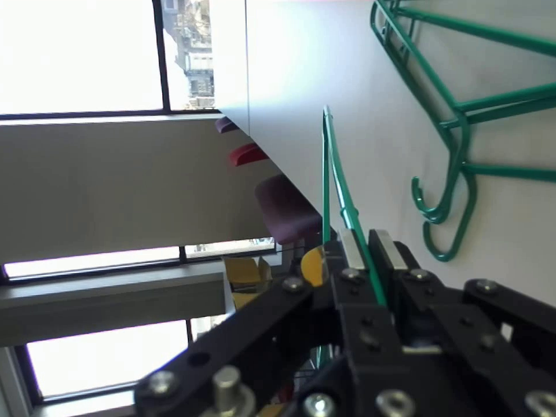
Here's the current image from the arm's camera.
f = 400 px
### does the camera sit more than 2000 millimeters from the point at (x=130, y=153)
yes

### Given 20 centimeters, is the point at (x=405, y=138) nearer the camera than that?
no

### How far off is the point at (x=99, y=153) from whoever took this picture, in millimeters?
3216

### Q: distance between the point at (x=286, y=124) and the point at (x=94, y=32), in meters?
2.809

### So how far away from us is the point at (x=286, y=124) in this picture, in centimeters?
103.2

